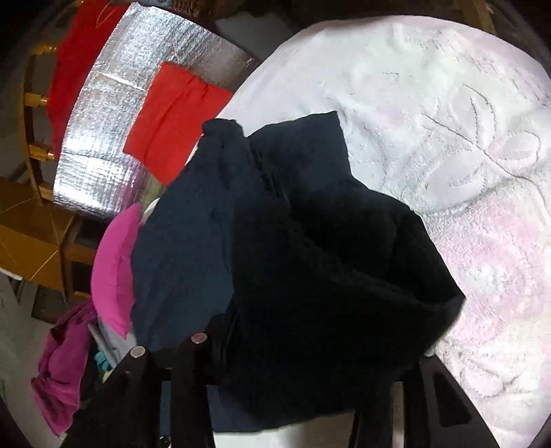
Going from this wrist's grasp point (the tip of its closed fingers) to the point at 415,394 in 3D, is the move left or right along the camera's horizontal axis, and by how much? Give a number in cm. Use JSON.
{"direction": "right", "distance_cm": 4.5}

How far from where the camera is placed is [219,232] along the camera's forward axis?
0.178 metres

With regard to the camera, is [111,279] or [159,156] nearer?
[111,279]

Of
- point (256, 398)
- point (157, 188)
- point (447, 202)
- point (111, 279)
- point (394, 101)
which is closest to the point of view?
point (256, 398)

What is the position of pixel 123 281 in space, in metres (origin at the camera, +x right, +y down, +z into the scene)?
(-0.443, 0.112, 0.478)

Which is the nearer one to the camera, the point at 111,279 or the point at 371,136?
the point at 371,136

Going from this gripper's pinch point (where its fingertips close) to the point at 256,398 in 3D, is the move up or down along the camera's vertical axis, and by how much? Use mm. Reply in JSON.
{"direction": "down", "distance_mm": 33}

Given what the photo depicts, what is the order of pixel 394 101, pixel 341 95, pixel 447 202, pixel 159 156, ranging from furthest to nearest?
pixel 159 156, pixel 341 95, pixel 394 101, pixel 447 202

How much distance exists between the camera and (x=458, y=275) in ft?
0.280

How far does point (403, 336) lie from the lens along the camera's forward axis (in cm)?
6.7

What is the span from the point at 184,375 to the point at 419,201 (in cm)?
15.2

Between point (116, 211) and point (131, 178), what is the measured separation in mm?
200

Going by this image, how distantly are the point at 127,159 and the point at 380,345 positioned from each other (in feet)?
3.344

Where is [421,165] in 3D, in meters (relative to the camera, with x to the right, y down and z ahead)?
(0.097, -0.053, 0.113)

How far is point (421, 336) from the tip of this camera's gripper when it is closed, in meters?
0.086

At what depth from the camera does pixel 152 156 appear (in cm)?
62.1

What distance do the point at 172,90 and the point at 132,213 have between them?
438 mm

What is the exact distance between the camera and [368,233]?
0.110 m

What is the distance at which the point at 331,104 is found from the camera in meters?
0.182

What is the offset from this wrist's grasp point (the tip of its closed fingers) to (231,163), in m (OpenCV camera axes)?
(-0.044, -0.109, 0.051)

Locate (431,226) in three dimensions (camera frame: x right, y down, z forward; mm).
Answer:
(93, -10, 104)

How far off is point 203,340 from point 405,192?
145 mm

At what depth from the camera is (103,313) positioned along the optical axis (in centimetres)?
46.3

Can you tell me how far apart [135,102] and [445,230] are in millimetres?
959

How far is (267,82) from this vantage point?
316 millimetres

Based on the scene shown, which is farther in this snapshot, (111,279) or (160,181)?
(160,181)

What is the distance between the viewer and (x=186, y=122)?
0.542 metres
